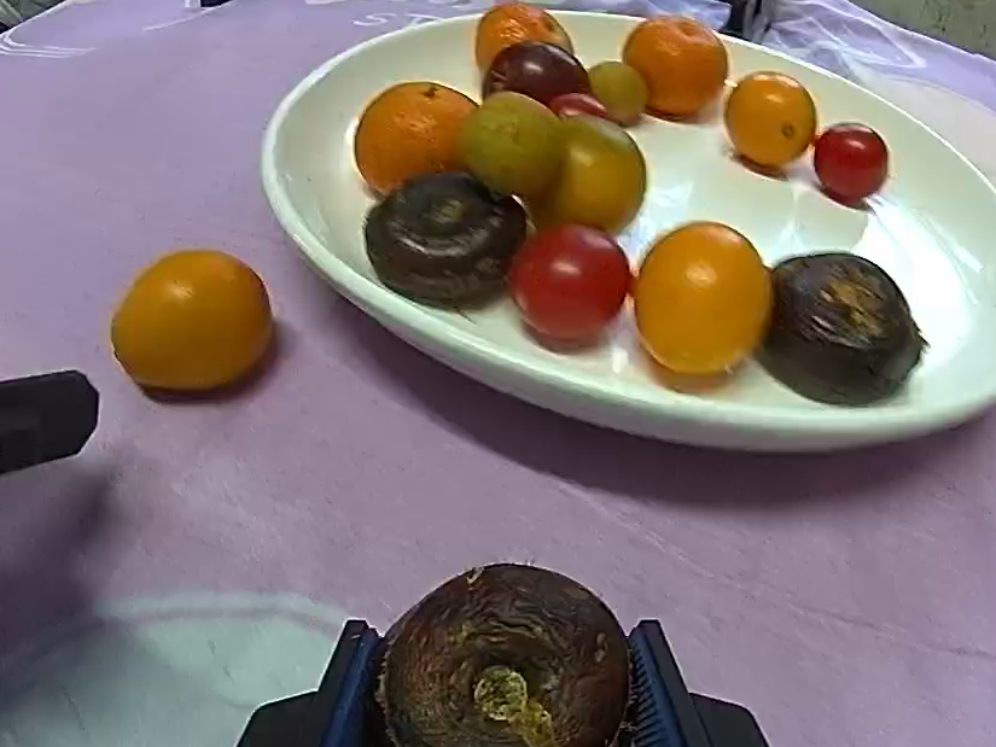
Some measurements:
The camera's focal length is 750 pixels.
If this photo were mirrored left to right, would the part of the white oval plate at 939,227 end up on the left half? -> yes
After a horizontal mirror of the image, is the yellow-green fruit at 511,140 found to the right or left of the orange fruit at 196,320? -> left
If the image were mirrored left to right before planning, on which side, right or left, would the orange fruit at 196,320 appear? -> right
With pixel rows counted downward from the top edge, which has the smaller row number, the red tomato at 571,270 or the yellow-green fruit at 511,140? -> the yellow-green fruit
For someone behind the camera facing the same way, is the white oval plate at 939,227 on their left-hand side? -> no
